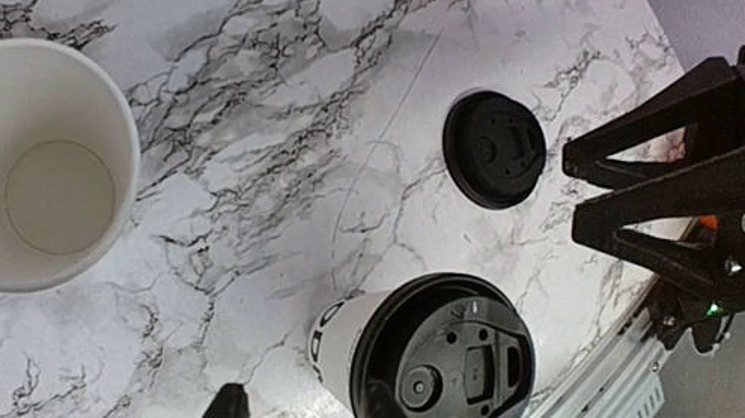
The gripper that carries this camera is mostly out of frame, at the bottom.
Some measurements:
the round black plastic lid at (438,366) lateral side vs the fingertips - Right.
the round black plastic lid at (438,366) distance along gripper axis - 6.7 centimetres.
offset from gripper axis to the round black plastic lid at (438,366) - 5.4 centimetres to the right / 7.1 centimetres down.
